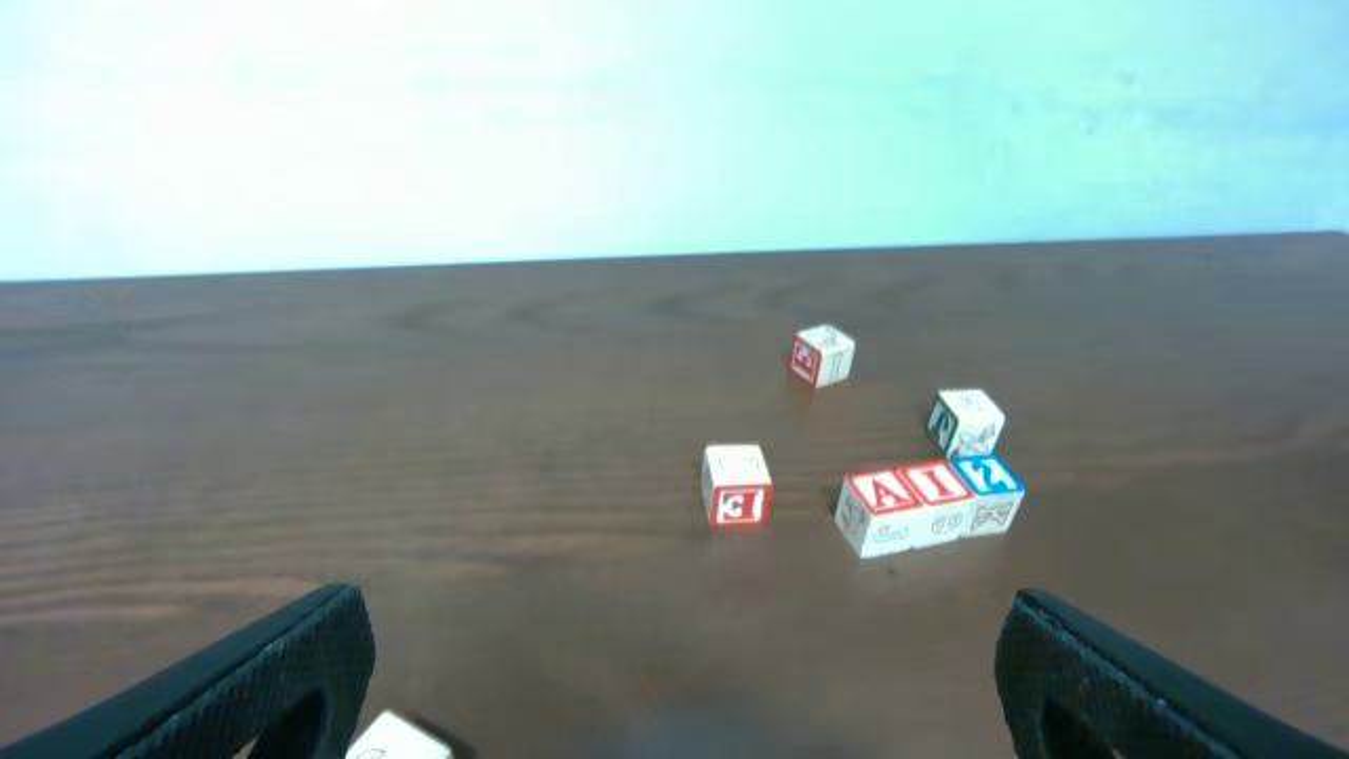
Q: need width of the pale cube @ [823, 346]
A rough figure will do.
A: About 0.04 metres
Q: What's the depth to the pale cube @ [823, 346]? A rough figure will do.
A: About 0.45 metres
